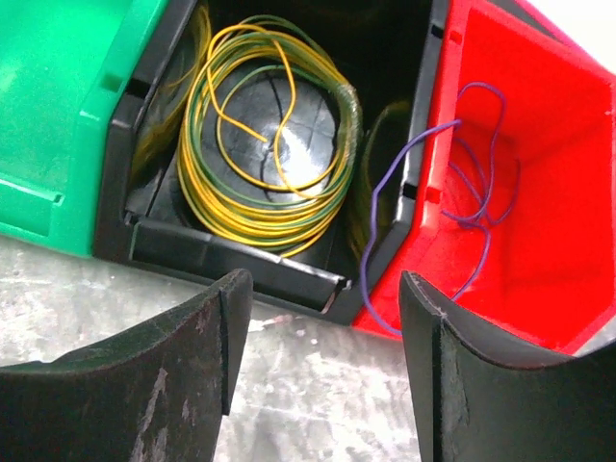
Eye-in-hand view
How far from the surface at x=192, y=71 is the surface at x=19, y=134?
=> They're about 9.0 centimeters apart.
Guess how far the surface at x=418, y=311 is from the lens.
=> Somewhere near 10.4 centimeters.
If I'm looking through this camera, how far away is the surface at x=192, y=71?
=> I'd say 21.3 centimeters.
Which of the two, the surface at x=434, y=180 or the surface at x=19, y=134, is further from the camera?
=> The more distant is the surface at x=19, y=134.
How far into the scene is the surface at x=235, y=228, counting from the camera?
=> I'd estimate 21.3 centimeters.
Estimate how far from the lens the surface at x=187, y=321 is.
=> The depth is 9.9 centimeters.
